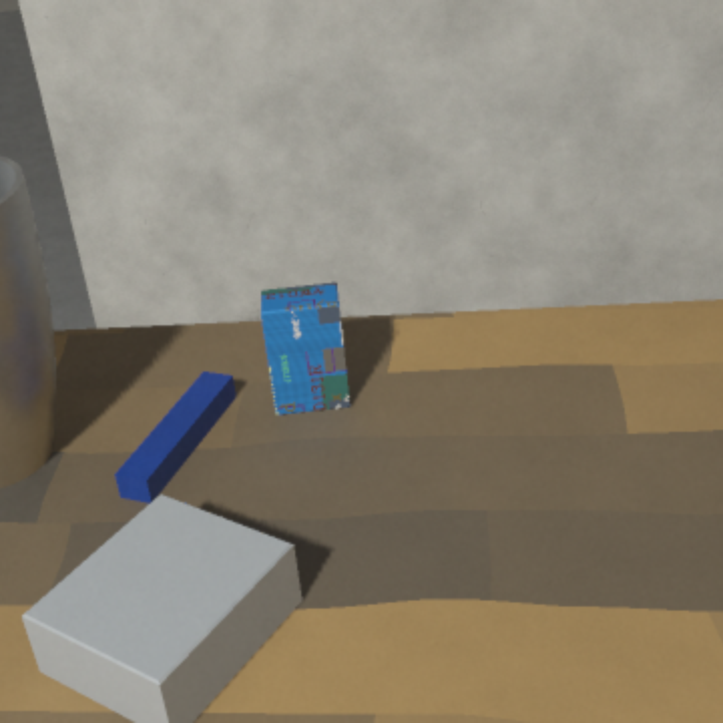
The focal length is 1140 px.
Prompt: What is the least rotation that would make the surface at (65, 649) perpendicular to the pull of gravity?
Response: 89°

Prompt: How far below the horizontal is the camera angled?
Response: 32°

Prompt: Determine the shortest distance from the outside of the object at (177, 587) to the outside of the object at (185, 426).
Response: 3 cm

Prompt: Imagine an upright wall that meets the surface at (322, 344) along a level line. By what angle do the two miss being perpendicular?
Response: 90°

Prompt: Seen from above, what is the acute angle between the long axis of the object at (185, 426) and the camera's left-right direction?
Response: 69°

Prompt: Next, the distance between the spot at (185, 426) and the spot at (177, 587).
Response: 12 cm

